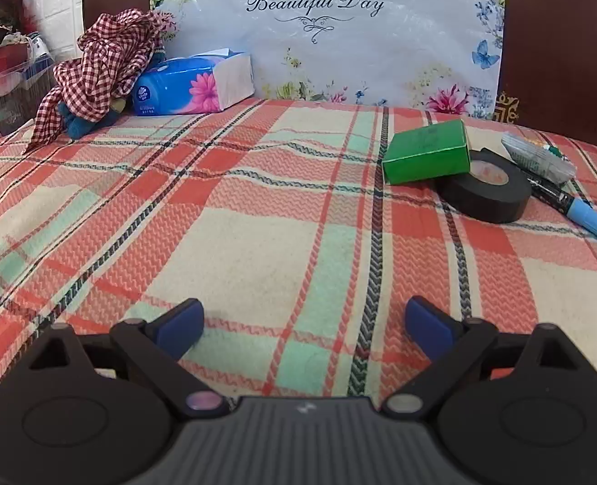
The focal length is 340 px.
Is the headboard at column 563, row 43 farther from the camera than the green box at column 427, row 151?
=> Yep.
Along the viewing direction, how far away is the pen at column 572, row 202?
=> Roughly 20.0cm from the viewpoint.
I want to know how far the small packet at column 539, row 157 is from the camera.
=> It's 21.4cm away.
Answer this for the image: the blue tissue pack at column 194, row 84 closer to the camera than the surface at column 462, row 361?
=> Nope.
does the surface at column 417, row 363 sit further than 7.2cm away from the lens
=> Yep.
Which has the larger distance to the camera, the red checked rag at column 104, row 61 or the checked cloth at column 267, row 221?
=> The red checked rag is more distant.
